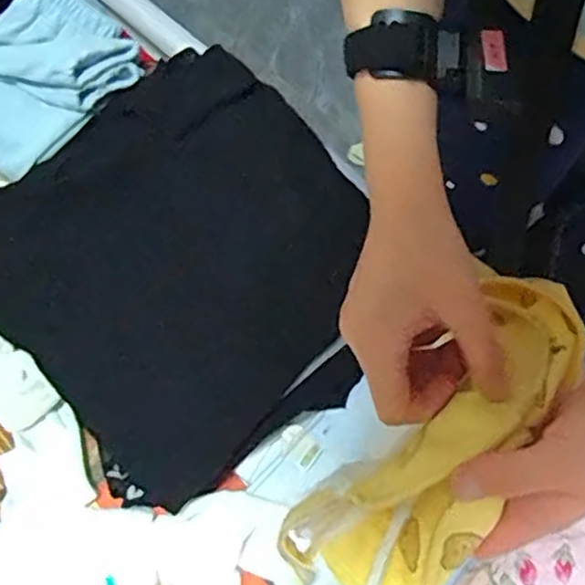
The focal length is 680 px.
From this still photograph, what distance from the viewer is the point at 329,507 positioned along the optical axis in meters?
0.390

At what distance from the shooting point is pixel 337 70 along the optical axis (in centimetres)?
141.2

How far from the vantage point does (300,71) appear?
1.412 metres

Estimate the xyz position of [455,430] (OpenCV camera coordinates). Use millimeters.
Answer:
(82, 66, 346)

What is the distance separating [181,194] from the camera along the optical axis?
630mm

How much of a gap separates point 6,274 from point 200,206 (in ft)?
0.557

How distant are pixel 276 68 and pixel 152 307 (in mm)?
918

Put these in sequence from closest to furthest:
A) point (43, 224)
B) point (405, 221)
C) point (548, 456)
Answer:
point (548, 456), point (405, 221), point (43, 224)

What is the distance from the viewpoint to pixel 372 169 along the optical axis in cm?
34.8

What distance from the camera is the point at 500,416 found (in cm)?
34.1

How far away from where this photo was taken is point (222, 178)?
0.634 m

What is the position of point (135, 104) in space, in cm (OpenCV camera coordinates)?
(-14.7, -17.9, 63.2)

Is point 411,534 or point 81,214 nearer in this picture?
point 411,534

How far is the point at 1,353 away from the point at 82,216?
6.93 inches

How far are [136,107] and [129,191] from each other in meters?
0.082

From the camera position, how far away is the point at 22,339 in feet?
2.002

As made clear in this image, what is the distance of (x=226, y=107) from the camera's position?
0.622m

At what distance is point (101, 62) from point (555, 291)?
1.620 ft

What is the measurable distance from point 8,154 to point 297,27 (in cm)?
91.2

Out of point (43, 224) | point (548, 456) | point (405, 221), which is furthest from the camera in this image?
point (43, 224)

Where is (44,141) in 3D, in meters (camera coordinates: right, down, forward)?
(-0.242, -0.152, 0.675)

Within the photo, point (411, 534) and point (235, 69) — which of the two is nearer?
point (411, 534)

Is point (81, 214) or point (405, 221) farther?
point (81, 214)
